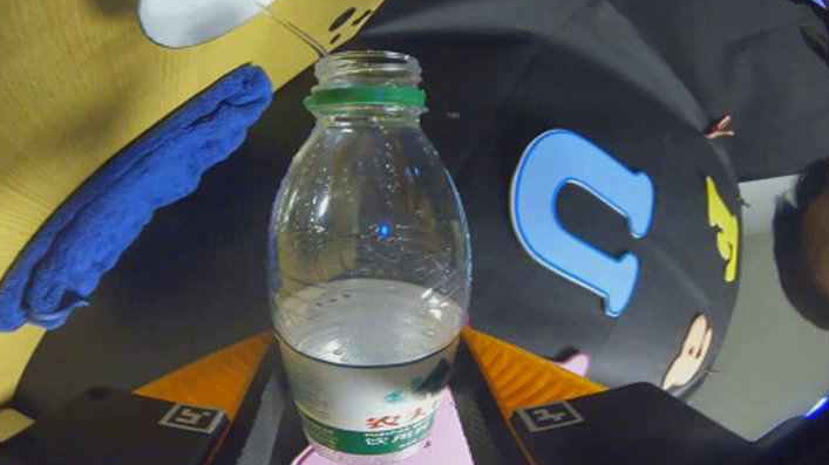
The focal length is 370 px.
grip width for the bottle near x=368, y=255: 6.0 centimetres
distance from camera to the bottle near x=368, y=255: 10.1 centimetres
